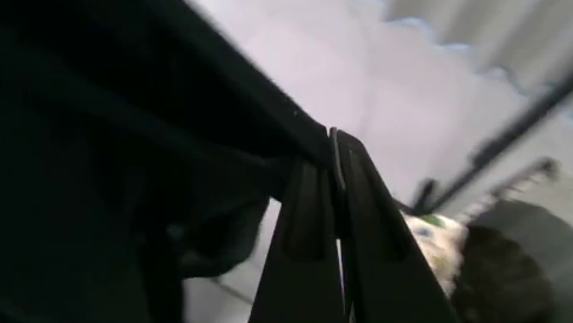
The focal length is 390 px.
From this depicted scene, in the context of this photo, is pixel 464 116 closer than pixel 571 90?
No

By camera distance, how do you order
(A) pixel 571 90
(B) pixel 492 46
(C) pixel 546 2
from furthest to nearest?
(B) pixel 492 46 > (C) pixel 546 2 > (A) pixel 571 90

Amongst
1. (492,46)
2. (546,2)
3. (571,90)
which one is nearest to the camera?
(571,90)

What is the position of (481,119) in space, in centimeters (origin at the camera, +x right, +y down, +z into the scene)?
(66.0, -14.3, 129.0)

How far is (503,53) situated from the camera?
4.104ft

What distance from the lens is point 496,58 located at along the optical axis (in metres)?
1.27

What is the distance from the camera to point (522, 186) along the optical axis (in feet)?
2.23

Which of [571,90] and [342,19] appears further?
[342,19]

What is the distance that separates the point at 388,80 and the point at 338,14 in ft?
1.09

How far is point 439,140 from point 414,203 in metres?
0.25

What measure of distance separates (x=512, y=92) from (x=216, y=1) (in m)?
1.11

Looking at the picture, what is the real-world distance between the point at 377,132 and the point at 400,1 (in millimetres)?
504

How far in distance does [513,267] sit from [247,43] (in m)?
1.06

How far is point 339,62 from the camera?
1.35 meters

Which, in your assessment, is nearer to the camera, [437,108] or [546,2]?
[546,2]

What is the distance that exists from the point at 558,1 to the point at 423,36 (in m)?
0.44

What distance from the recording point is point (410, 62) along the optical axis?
1364 millimetres

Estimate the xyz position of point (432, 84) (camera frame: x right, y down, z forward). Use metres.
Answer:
(0.510, -0.268, 1.333)

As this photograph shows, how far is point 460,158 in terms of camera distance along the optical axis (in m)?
1.22

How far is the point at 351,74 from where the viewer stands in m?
1.33

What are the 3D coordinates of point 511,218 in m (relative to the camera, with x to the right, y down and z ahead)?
(0.529, 0.133, 0.898)

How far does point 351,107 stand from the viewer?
1.27 meters

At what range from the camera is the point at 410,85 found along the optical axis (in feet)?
4.34
